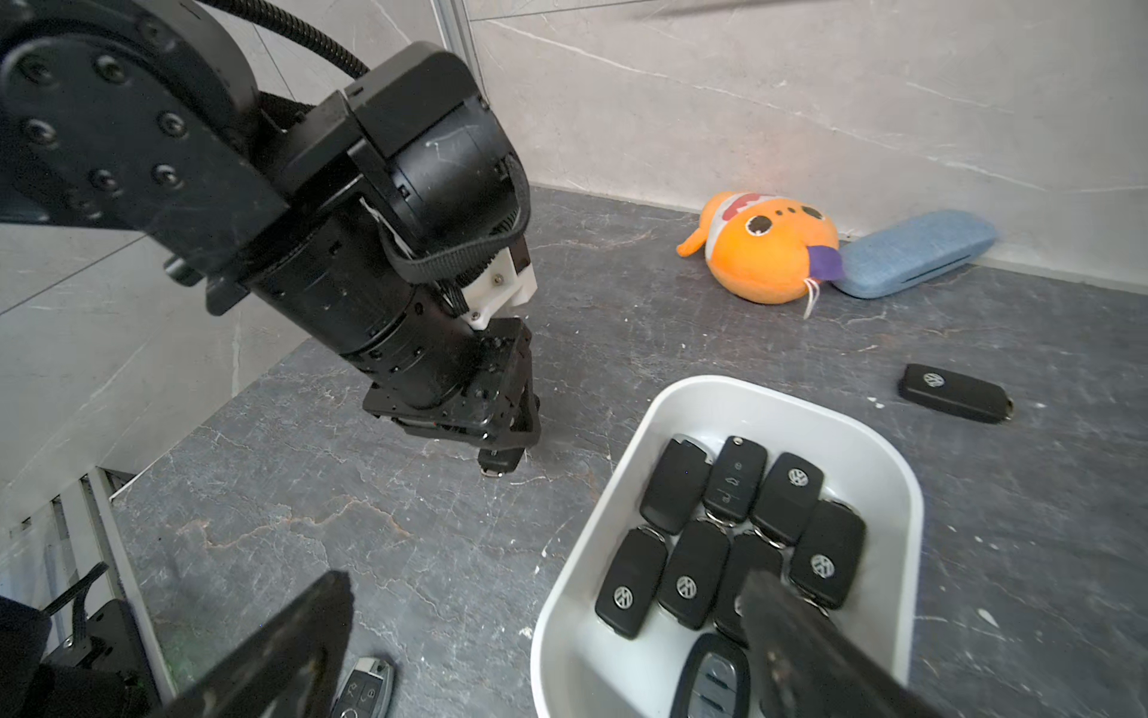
What would you say the width of the blue-grey case is, in centimeters? Number only.
=> 6.1
Give the true size of the blue-grey case along its longest axis. [centimeters] Number only.
=> 15.8
whats closer to the camera the blue-grey case or the black VW car key seen at 827,554
=> black VW car key
